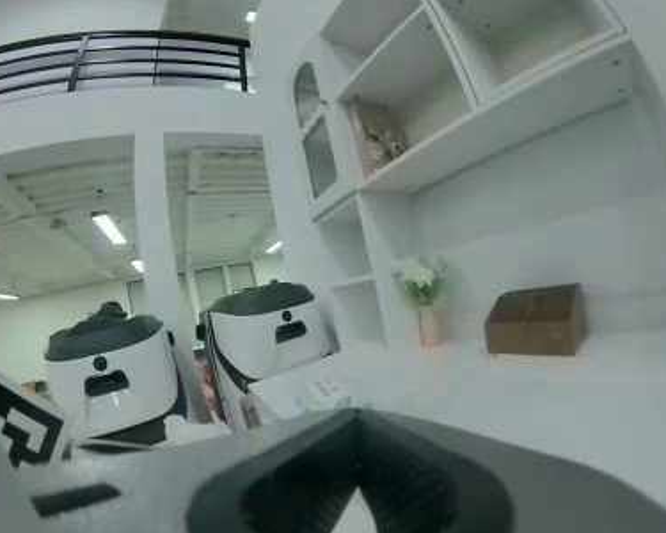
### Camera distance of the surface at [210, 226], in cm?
Roughly 416.2 centimetres from the viewpoint.

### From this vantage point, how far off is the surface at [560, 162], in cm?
Maybe 47.9 centimetres.

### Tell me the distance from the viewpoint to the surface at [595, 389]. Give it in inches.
About 10.4 inches.

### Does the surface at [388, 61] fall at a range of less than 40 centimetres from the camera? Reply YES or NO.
NO.

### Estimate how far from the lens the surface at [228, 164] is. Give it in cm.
Looks like 276.1 centimetres.

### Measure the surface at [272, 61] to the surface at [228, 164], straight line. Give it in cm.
Close to 127.4 centimetres.

